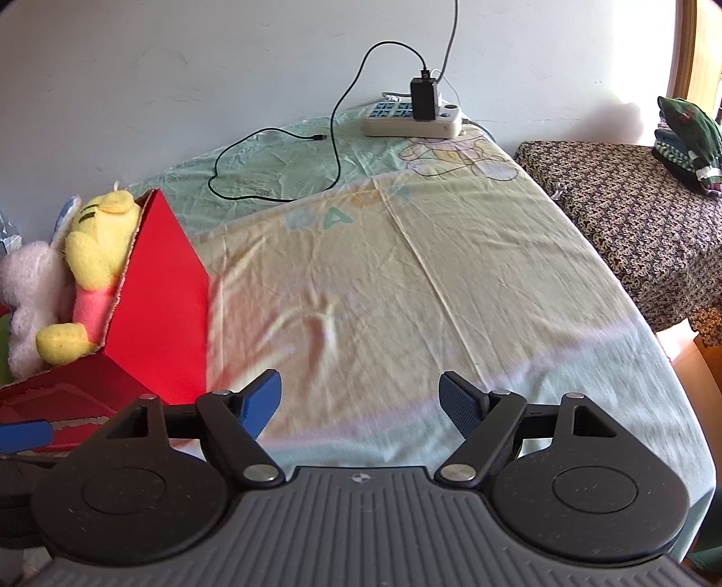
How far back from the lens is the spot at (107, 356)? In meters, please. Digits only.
0.151
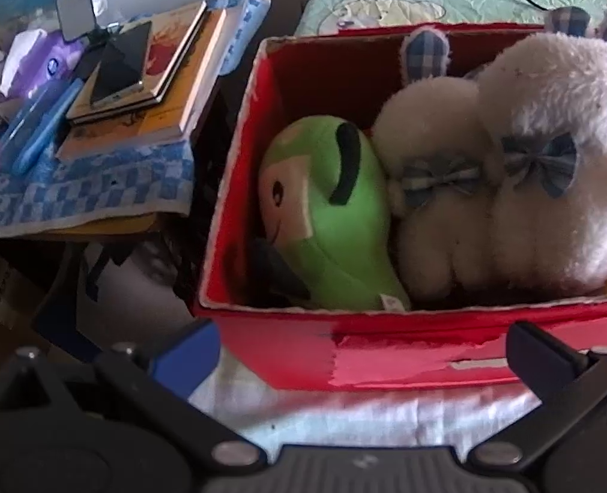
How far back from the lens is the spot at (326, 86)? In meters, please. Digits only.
0.295
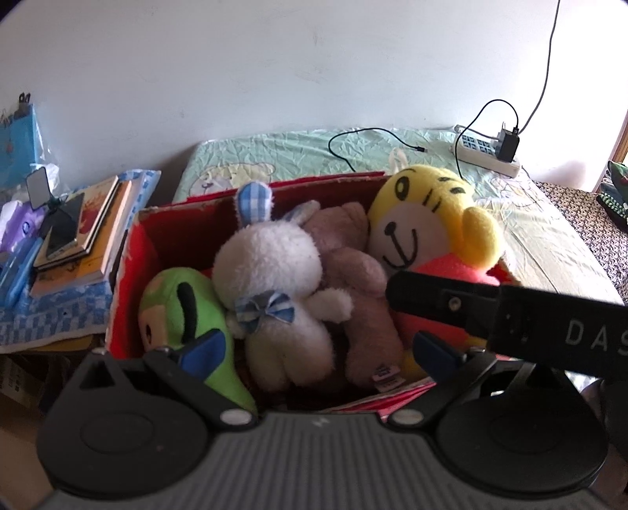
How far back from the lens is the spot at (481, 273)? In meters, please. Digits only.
0.188
